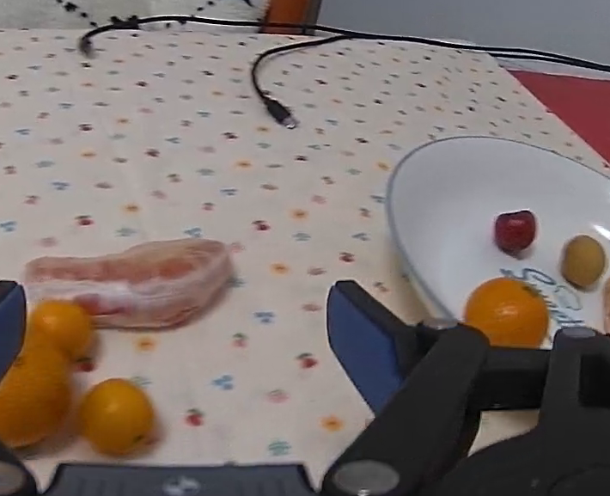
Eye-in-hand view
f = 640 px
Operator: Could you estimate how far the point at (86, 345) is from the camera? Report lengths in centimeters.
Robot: Roughly 22.7 centimeters.
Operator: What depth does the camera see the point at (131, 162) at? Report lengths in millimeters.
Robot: Approximately 334 millimeters.
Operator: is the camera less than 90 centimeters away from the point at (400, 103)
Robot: Yes
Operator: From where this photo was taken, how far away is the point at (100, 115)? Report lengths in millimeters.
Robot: Looks like 365 millimeters.
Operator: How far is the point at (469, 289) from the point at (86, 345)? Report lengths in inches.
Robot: They're about 7.2 inches apart.
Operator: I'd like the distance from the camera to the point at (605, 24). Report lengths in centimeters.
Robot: I'd estimate 97.8 centimeters.
